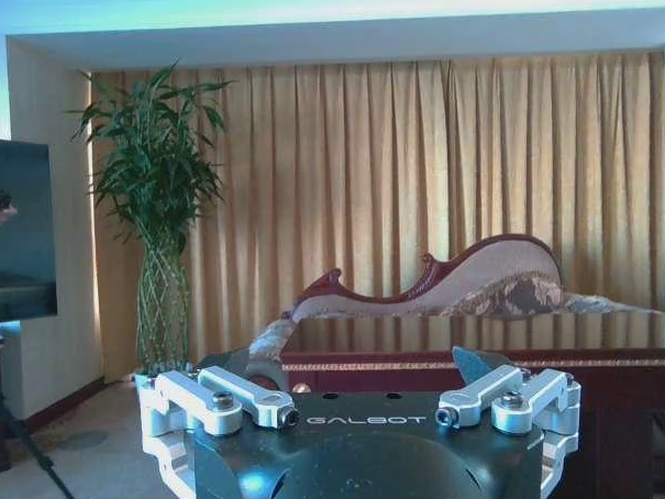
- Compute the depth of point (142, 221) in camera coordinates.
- It's roughly 247.4 centimeters from the lens.
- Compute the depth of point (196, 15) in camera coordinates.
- It's roughly 239.1 centimeters from the lens.
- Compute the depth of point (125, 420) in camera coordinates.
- It's roughly 264.4 centimeters from the lens.
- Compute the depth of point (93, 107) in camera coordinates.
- It's roughly 254.4 centimeters from the lens.
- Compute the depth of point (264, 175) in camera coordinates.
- It's roughly 319.7 centimeters from the lens.
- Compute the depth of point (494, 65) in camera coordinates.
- It's roughly 316.6 centimeters from the lens.
